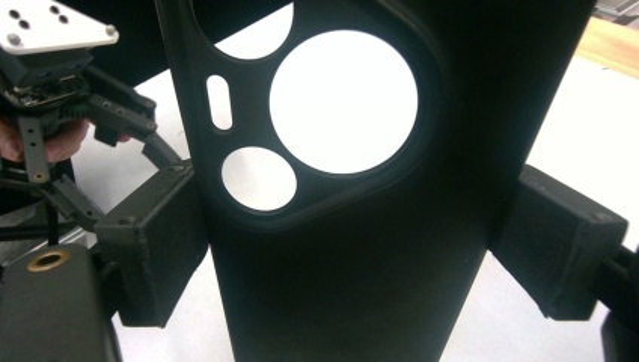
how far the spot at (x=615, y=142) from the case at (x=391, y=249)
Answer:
11.1 inches
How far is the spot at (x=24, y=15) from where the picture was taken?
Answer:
About 7.5 inches from the camera.
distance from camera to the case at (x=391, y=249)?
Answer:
It's about 3.4 inches away.
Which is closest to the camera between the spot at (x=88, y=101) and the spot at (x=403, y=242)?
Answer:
The spot at (x=403, y=242) is in front.
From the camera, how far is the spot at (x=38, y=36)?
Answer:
Estimated at 7.7 inches.
